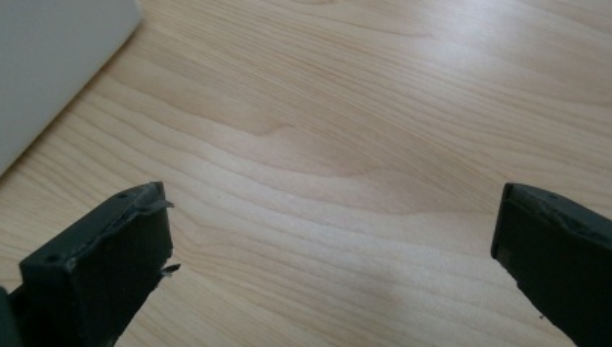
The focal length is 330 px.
<question>does the point at 444,146 exceed 0.1 meters in distance from the camera
(Y/N)</question>
<answer>Y</answer>
<question>Kindly provide the distance between the point at 355,52 and the point at 561,171. I need it in metres. Just the number.</question>
<answer>0.125</answer>
<question>In three-dimensional space, how far apart are the point at 444,146 and the point at 511,11? I need it in metres. Just the number.</question>
<answer>0.114</answer>
